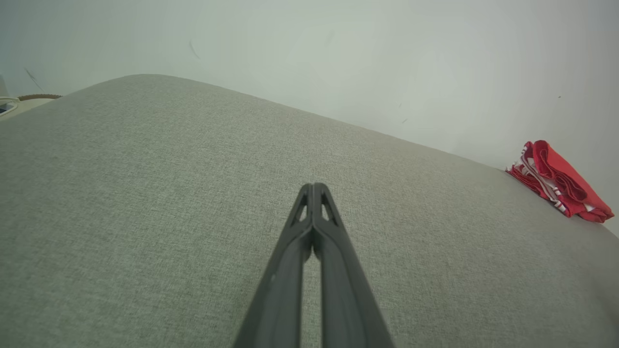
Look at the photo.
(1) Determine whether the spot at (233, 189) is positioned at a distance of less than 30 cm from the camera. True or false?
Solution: true
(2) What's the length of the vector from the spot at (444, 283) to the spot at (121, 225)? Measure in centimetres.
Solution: 26
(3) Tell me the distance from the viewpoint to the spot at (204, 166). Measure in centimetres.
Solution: 23
